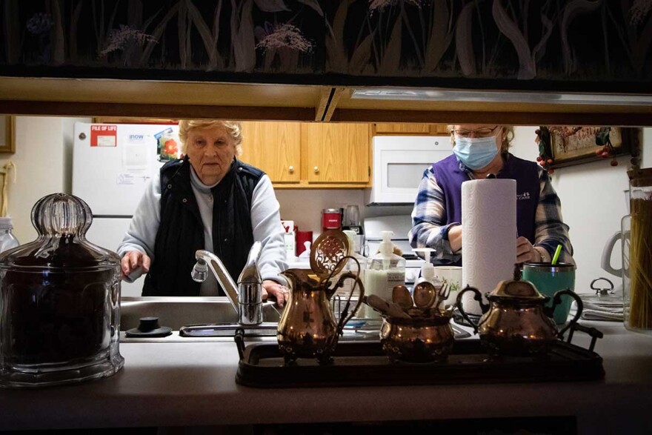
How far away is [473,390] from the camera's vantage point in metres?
0.64

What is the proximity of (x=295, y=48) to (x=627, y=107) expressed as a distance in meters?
0.80

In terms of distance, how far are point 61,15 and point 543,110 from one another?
40.9 inches

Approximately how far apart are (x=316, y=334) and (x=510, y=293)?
311 millimetres

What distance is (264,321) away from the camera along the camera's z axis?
4.08ft

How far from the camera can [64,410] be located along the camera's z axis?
1.92ft

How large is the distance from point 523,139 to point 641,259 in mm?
2394

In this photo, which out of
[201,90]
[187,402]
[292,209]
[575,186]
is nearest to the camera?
[187,402]

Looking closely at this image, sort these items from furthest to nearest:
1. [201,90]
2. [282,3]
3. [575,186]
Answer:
[575,186] > [201,90] > [282,3]

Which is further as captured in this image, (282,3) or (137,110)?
(137,110)

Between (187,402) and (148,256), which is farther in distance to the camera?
(148,256)

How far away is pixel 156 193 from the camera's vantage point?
5.45ft

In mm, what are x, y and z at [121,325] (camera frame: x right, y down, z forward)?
(-566, 300, 1277)

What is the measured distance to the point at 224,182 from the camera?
66.1 inches

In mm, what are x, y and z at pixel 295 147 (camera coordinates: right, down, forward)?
(-220, -497, 3291)

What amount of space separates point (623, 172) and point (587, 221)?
0.41 metres

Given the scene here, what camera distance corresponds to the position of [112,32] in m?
0.76

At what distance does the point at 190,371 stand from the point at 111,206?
238cm

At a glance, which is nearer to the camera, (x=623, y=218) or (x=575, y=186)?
(x=623, y=218)

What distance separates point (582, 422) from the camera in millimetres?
821

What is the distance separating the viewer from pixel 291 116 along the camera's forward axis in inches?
42.4

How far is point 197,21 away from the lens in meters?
0.77

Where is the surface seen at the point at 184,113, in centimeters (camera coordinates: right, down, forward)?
(-33, -24, 107)
